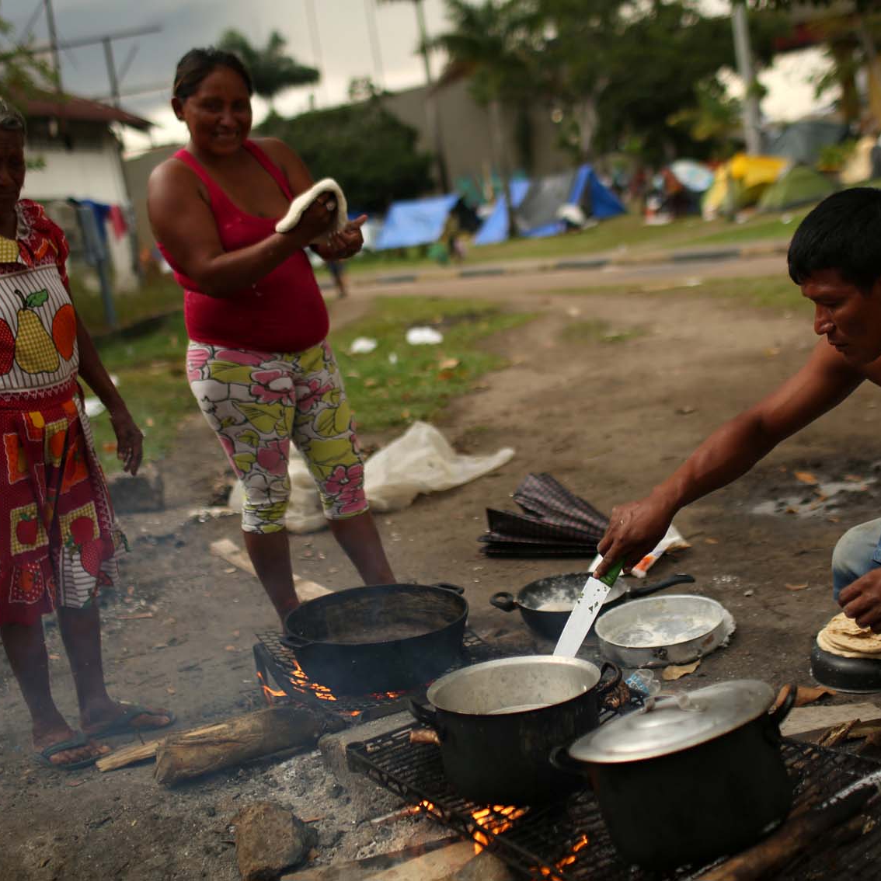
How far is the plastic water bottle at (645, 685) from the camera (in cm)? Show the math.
Opposite edges: (624, 683), (661, 683)
True span: about 12.0 cm
Span in the image = 661 - 624 = 37 px
Focal length: about 1080 px
Distance from the camera = focal length * true span / span in the image = 1080 * 12.0 / 37 = 350.3 cm
